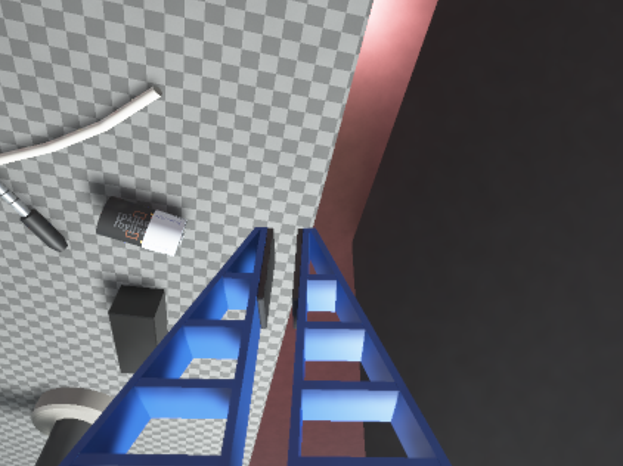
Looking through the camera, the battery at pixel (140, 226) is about eleven inches away.
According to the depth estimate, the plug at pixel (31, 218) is twelve inches from the camera.
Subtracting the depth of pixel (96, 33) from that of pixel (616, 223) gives five inches.
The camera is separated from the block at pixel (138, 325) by thirteen inches.
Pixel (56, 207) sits twelve inches from the camera.
